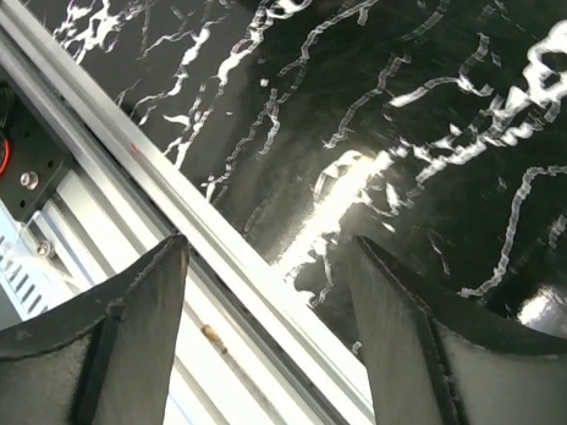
Where along the depth axis is the spot at (464, 83), counting from the camera in inches? 10.0 inches
What's the distance to the spot at (490, 268) from the camera position in inches? 9.4 inches
Find the difference in distance from the camera, the spot at (42, 275) versus the spot at (539, 248). In inches, please. 5.0 inches
Calculate the distance from the spot at (208, 312) to the spot at (113, 17). In inches, please. 9.5 inches
From the viewpoint of this shot, is the spot at (113, 17) under 8 inches away? (Y/N) N
